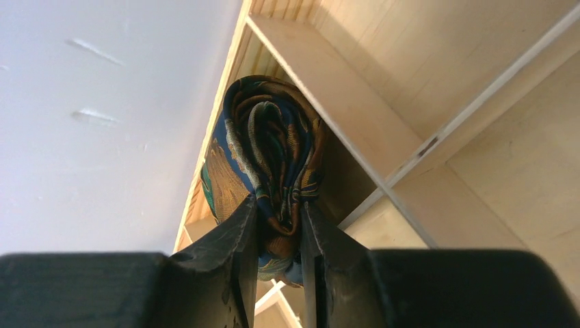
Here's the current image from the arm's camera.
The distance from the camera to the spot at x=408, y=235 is 15.1 cm.
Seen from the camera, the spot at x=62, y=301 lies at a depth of 3.1 cm.
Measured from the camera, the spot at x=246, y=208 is 12.4 cm away.
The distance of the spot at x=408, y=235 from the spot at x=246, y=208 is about 8.6 cm.
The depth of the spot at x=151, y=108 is 20.2 cm.
